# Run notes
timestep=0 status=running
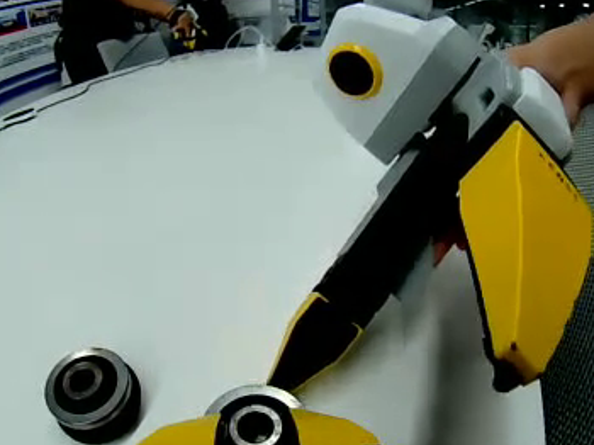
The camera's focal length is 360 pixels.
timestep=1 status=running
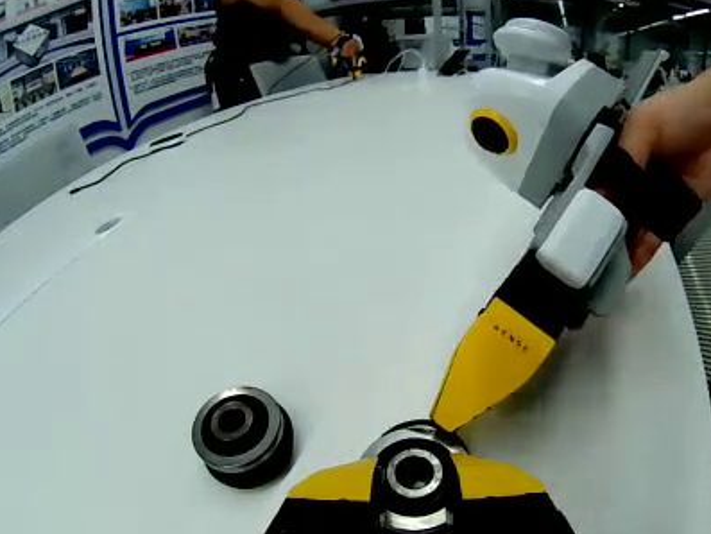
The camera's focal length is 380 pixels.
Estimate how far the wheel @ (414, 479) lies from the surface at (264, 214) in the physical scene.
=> Approx. 0.293 m
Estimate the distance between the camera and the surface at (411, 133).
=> Approx. 0.542 m
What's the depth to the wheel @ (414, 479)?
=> Approx. 0.116 m
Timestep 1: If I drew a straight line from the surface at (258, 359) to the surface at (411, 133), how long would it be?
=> Approx. 0.446 m
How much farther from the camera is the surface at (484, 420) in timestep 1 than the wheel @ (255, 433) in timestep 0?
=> 0.033 m
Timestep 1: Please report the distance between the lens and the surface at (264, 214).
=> Approx. 0.358 m
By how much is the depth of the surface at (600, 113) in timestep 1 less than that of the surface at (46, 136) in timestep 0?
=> 0.376 m
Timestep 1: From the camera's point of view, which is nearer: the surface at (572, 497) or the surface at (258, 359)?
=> The surface at (572, 497)
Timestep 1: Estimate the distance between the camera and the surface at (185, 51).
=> Approx. 2.022 m
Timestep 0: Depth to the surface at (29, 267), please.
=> Approx. 0.211 m
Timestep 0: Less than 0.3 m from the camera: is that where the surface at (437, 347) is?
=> Yes
